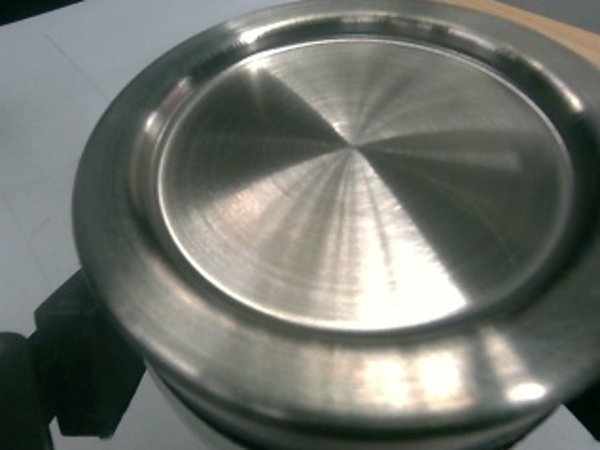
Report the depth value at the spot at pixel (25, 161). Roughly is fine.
That's 27 centimetres.
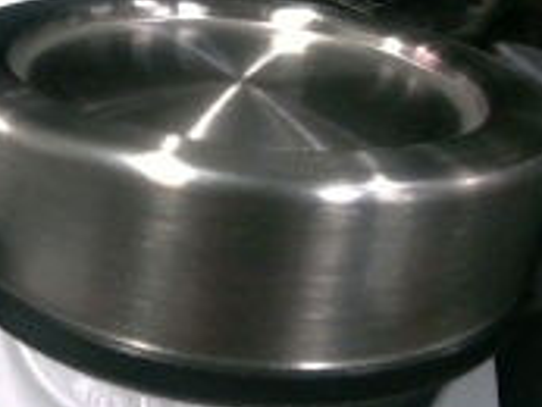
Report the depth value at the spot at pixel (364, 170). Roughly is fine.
That's 7 centimetres.
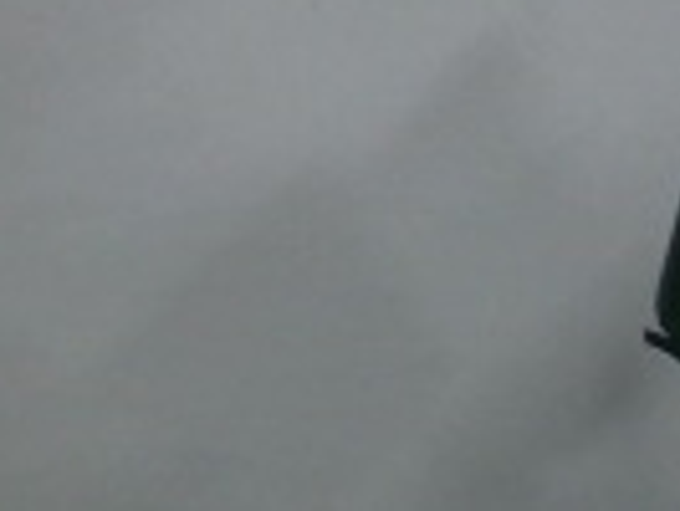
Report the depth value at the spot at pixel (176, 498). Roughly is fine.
That's 11 centimetres.
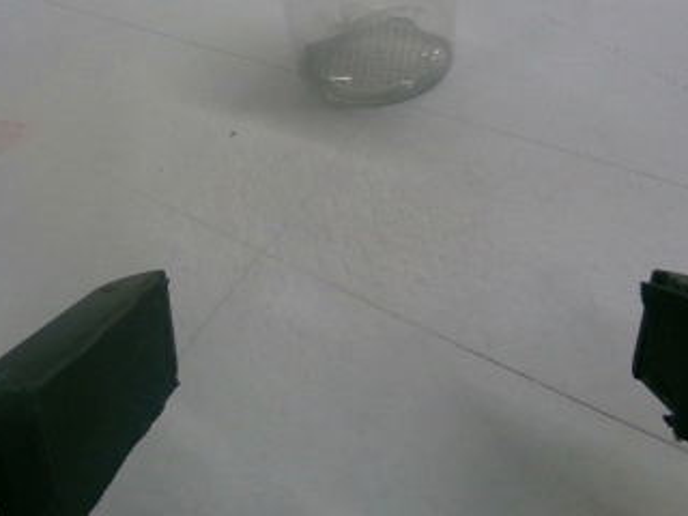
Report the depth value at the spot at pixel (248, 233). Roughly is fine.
That's 18 centimetres.
